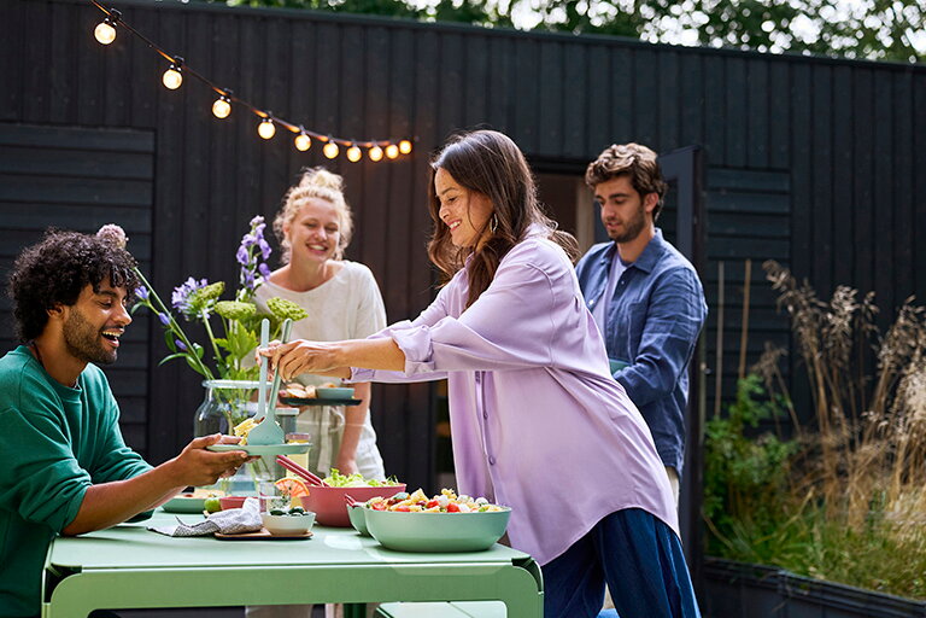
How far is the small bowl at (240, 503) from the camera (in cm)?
259.0
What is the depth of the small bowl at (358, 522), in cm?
225.6
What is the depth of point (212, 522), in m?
2.164
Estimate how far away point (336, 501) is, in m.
2.471
